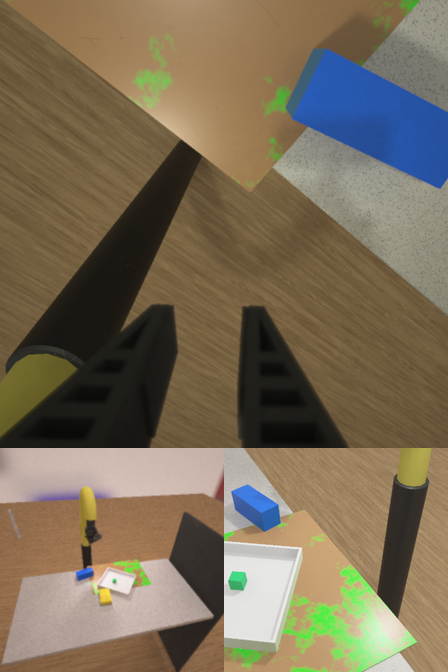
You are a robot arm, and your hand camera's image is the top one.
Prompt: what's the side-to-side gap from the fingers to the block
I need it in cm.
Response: 8.8 centimetres right

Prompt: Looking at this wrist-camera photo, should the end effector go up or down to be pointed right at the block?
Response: up

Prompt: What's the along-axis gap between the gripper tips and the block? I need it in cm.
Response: roughly 17.1 centimetres

